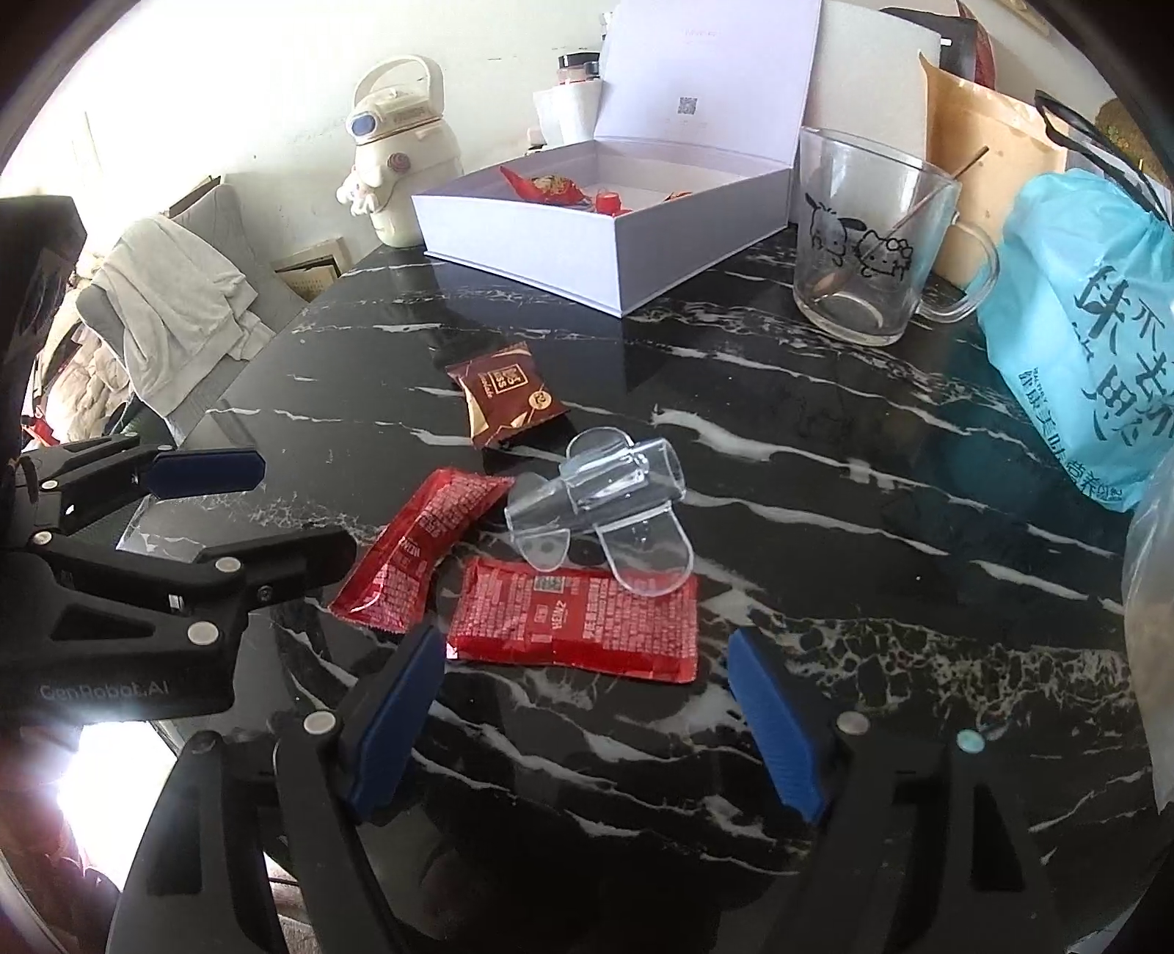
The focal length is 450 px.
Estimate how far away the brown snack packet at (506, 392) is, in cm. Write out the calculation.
Real size ≈ 3.5 cm
Edge pixels: (466, 408), (542, 379)
Apparent size = √((542 - 466)² + (408 - 379)²) = 81 px
Distance from the camera = focal length × real size / apparent size = 450 × 3.5 / 81 = 19.4 cm
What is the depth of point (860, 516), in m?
0.145
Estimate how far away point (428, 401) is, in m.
0.206
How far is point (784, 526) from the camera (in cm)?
14.7
